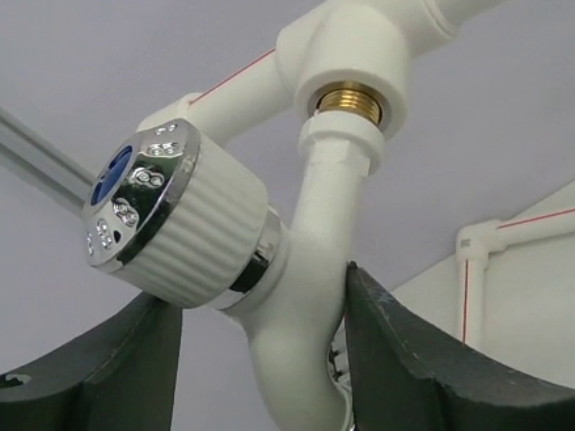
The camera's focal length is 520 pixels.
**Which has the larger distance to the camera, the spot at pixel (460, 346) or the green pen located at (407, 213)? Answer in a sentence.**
No green pen in view, so I can't say.

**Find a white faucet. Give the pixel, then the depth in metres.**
(308, 240), 0.135 m

